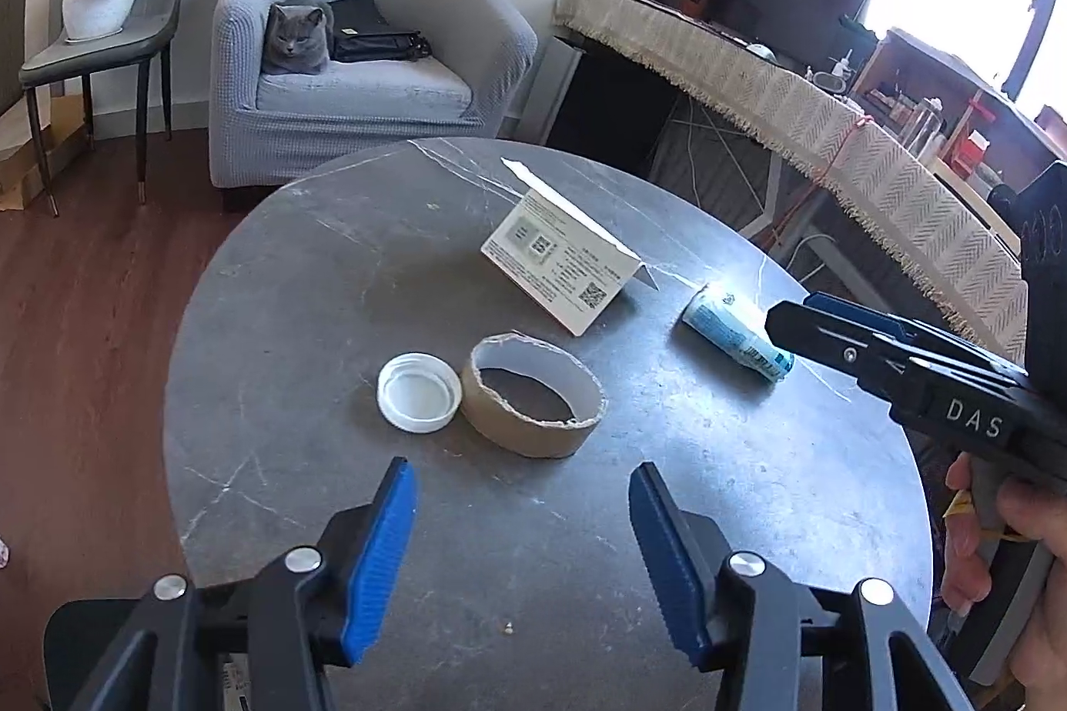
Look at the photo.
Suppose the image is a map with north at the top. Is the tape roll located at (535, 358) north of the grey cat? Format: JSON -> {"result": "no"}
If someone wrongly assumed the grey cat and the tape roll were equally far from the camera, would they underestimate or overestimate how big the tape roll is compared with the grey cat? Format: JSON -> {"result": "overestimate"}
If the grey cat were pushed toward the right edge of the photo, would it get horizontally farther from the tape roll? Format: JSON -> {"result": "no"}
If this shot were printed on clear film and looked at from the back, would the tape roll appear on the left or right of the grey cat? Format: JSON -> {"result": "left"}
